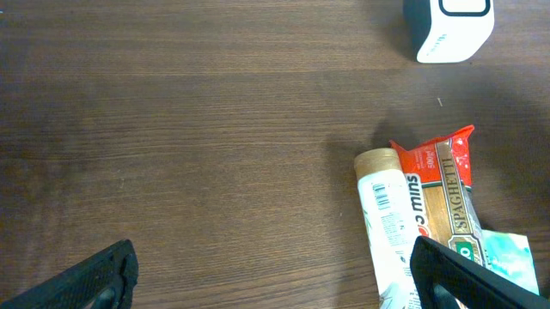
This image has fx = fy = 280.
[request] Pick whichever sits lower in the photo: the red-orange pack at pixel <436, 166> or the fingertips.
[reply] the fingertips
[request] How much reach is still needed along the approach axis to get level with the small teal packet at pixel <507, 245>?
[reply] 146 mm
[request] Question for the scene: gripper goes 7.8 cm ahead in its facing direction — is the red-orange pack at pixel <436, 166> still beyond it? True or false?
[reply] true
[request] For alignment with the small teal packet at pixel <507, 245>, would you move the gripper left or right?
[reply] right
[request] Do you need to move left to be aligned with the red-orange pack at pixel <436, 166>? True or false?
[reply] false
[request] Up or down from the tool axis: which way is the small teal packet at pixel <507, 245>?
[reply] down
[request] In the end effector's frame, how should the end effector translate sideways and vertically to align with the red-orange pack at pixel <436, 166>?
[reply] right 169 mm, down 68 mm
